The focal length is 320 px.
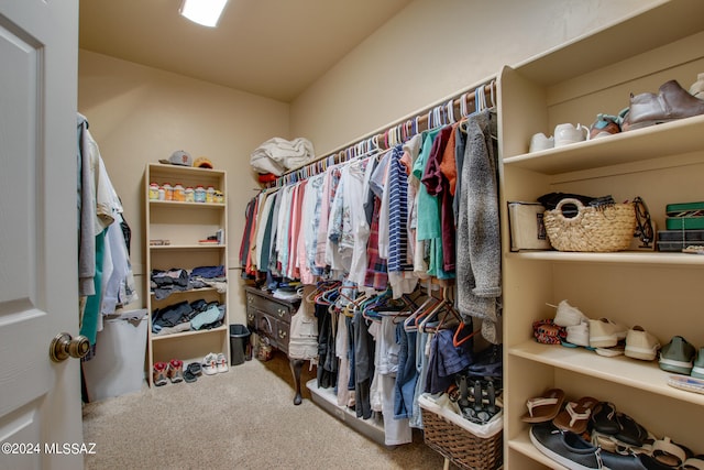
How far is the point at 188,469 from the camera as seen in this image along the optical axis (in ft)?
5.29

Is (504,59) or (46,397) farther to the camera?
(504,59)

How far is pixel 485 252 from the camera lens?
1.15 metres

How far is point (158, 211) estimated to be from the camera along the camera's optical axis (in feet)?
9.68

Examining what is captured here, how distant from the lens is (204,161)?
9.56ft

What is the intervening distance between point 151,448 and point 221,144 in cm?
260

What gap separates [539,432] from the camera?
1.16 m

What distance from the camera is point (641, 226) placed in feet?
3.59

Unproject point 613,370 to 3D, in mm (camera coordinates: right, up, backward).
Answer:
(822, -426, -1008)

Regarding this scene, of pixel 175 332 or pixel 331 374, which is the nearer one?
pixel 331 374

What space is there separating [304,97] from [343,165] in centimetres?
187

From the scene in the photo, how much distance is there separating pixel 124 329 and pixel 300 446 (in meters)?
1.71

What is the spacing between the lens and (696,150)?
1.05 meters

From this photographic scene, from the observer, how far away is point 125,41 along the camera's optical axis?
2.55 m

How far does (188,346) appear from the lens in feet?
9.99

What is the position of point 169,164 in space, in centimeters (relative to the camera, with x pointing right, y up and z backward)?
(-159, 61, -279)

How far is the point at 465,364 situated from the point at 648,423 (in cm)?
63

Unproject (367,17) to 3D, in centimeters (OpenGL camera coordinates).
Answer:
(11, 156, -229)

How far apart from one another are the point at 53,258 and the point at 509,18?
208 centimetres

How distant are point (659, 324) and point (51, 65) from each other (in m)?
1.99

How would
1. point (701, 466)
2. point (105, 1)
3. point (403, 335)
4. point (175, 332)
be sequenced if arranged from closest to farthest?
1. point (701, 466)
2. point (403, 335)
3. point (105, 1)
4. point (175, 332)

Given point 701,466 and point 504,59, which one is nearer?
point 701,466

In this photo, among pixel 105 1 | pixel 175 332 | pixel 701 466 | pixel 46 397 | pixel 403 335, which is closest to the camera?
pixel 46 397
